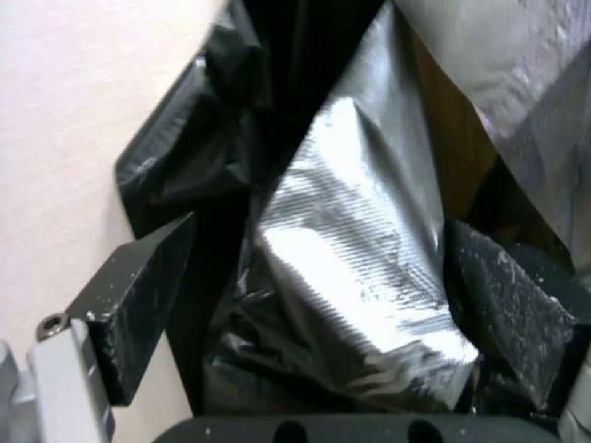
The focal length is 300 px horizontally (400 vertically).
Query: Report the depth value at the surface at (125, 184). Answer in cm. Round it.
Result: 17 centimeters
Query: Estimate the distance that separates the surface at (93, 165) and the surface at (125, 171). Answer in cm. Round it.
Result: 4 centimeters
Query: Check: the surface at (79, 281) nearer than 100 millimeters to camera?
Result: nope
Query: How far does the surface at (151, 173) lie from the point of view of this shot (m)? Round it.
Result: 0.17 meters
